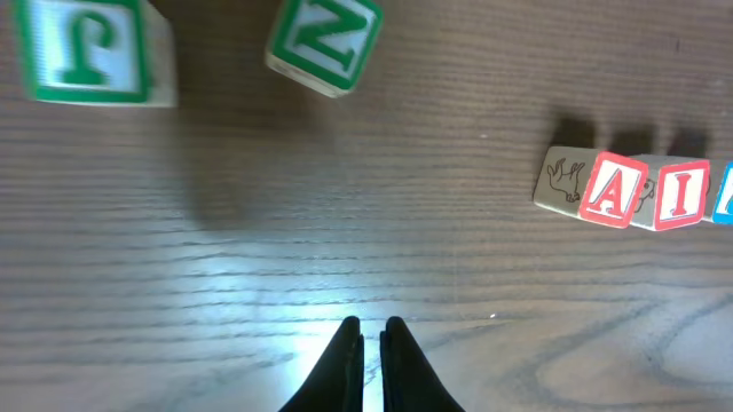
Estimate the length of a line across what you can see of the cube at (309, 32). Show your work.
Physical size ≈ 2.9 cm
Edges: (278, 20), (368, 56)
Size in pixels = √((368 − 278)² + (56 − 20)²) = 97 px
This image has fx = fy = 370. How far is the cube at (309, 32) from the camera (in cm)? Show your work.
Depth = focal length × physical size / size in pixels = 370 × 2.9 / 97 = 11.1 cm
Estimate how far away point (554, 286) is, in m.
0.201
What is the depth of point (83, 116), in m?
0.129
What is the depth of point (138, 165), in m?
0.136
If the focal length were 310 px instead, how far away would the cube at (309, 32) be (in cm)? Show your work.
Depth = focal length × physical size / size in pixels = 310 × 2.9 / 97 = 9.3 cm
